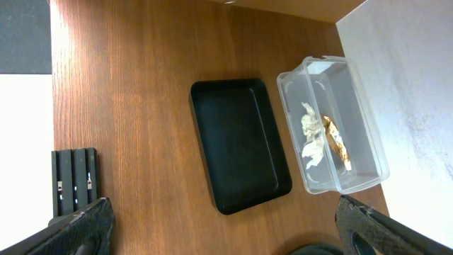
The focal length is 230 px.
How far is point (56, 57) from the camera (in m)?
0.41
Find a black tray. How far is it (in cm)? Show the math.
Pixel: (244, 159)
Opposite edges: (222, 81), (256, 204)
Apparent size = sqrt((256 - 222)^2 + (204 - 81)^2) = 128 px
Actual size ≈ 28.4 cm
Distance = focal length * actual size / apparent size = 230 * 28.4 / 128 = 51.0 cm
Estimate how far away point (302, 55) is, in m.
0.68
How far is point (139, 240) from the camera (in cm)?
40.1
